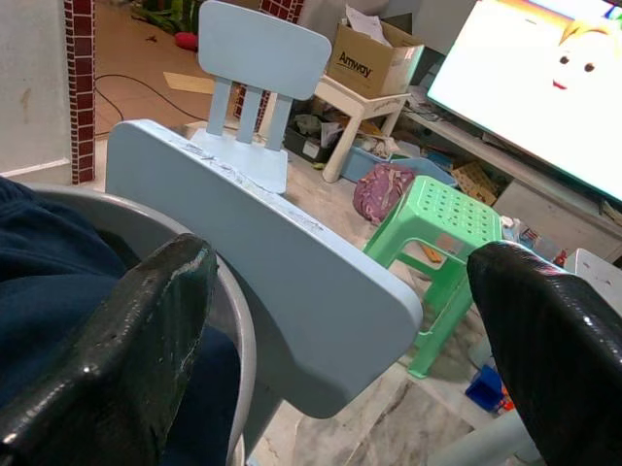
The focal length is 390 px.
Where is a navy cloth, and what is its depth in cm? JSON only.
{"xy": [40, 300], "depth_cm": 15.9}
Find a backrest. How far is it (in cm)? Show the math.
Pixel: (249, 48)
Edges: (199, 63), (312, 93)
Apparent size = sqrt((312 - 199)**2 + (93 - 63)**2) = 117 px
Physical size ~ 29.7 cm
Depth = focal length * physical size / apparent size = 390 * 29.7 / 117 = 99.0 cm
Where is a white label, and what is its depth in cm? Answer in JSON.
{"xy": [309, 149], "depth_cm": 155.9}
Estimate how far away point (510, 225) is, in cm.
123.6
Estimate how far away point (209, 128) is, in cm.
105.1
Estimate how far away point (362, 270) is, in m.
0.322
